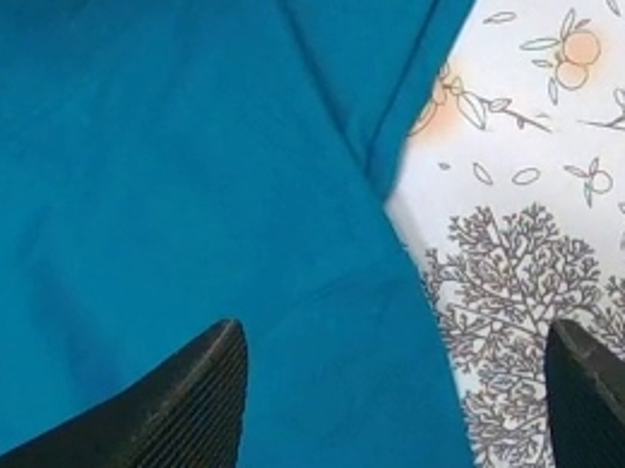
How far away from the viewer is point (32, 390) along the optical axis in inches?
11.51

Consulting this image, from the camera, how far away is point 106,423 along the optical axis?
0.340 ft

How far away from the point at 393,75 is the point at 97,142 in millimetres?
98

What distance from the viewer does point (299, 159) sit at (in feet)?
0.880

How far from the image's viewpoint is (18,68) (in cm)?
31.5

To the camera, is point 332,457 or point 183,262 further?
point 183,262

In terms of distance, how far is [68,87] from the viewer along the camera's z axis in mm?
306

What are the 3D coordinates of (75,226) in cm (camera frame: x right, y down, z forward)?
(-7.3, -0.2, 30.1)

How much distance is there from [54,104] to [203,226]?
6.8cm

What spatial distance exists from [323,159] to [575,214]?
0.071m

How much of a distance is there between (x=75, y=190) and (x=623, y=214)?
16.7 centimetres

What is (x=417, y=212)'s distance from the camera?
26.3 centimetres

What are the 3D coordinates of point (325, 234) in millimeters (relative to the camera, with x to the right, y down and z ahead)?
(4, 0, 264)

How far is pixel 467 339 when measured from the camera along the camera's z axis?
0.255 metres

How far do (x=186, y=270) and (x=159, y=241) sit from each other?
0.013 m

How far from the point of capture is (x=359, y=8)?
0.269 m

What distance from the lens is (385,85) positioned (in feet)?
0.865

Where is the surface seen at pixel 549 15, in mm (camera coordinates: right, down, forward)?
(64, -59, 251)

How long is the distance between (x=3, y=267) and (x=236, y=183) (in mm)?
85
